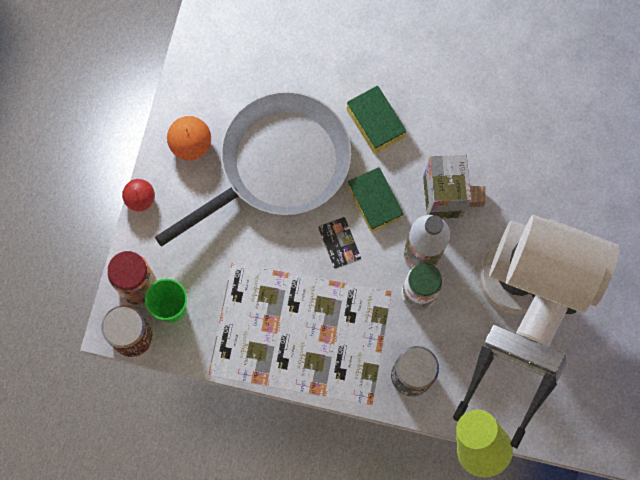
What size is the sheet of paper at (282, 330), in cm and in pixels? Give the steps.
Physical size ≈ 29.5 cm
Opposite edges: (220, 319), (381, 348)
Size in pixels = √((381 - 220)² + (348 - 319)²) = 164 px
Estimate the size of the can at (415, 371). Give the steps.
Physical size ≈ 7.2 cm
Opposite edges: (399, 355), (429, 385)
Size in pixels = √((429 - 399)² + (385 - 355)²) = 42 px
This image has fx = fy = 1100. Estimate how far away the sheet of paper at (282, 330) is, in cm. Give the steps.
Depth = focal length × physical size / size in pixels = 1100 × 29.5 / 164 = 197.9 cm
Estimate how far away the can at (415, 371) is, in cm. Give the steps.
Depth = focal length × physical size / size in pixels = 1100 × 7.2 / 42 = 188.6 cm
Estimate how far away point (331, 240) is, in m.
2.030
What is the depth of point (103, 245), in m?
2.823
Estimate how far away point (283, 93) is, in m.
2.056
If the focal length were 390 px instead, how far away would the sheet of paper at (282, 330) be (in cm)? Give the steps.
Depth = focal length × physical size / size in pixels = 390 × 29.5 / 164 = 70.2 cm
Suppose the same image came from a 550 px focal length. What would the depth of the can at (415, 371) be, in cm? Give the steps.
Depth = focal length × physical size / size in pixels = 550 × 7.2 / 42 = 94.3 cm
